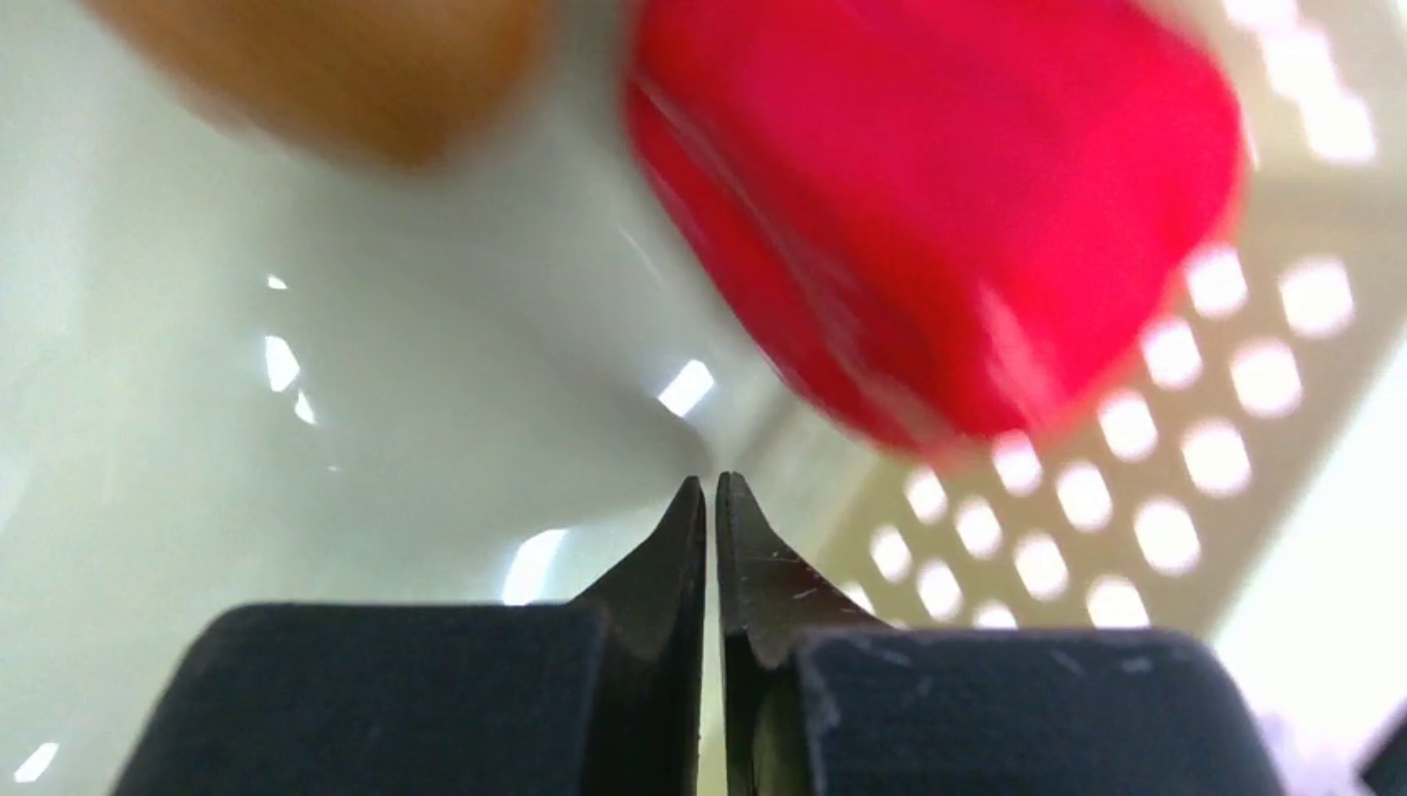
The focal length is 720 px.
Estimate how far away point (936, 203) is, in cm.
9.5
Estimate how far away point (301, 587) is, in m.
0.135
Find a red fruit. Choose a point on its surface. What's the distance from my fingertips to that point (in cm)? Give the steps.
Where the fingertips would meet: at (715, 491), depth ≈ 14.9 cm
Red fruit: at (944, 166), depth ≈ 9.5 cm
Ahead = object depth - fingertip depth = 9.5 - 14.9 = -5.4 cm
Right of the fingertips ≈ 3.1 cm
Down from the fingertips ≈ -5.0 cm
Total distance = √(ahead² + right² + down²) = √((-5.4)² + 3.1² + (-5.0)²) = 8.0 cm
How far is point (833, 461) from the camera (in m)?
0.172
